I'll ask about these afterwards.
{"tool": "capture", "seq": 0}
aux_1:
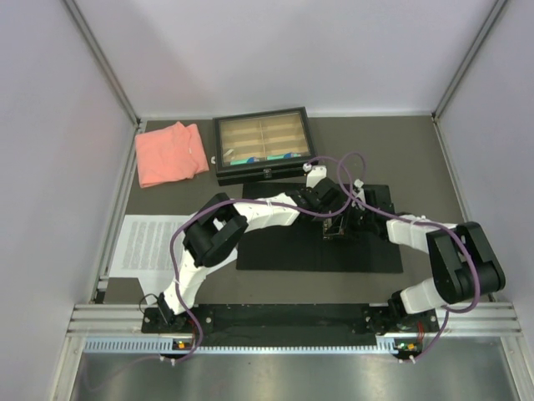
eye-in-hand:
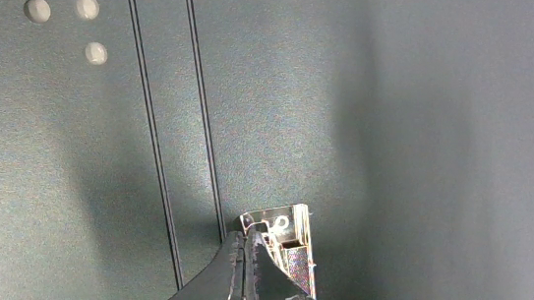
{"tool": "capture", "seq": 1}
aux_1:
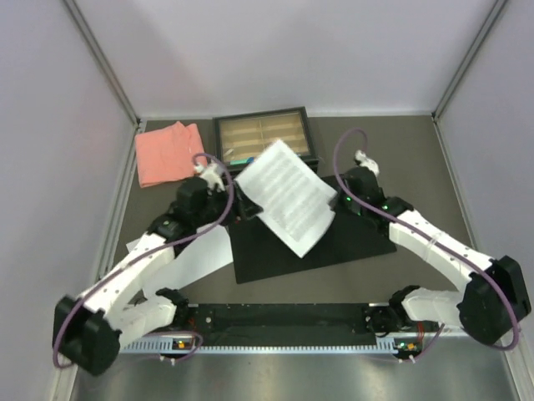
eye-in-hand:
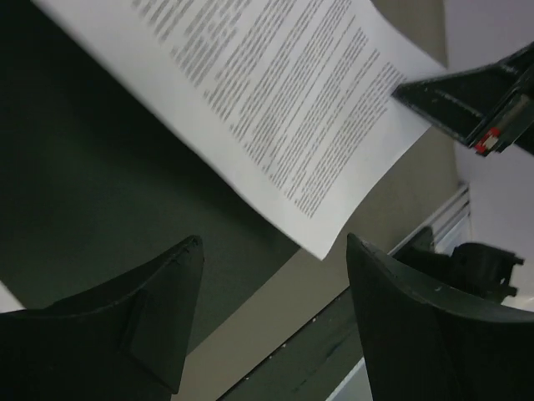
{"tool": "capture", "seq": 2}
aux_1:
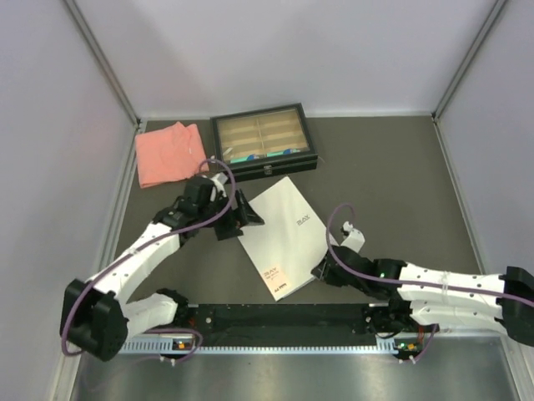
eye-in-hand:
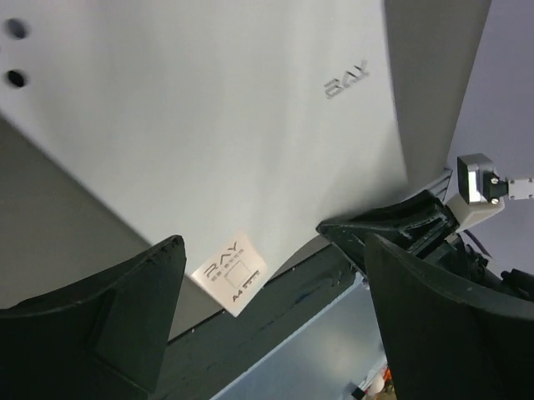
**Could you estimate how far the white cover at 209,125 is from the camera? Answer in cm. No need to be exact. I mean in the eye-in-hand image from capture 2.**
Around 25 centimetres.

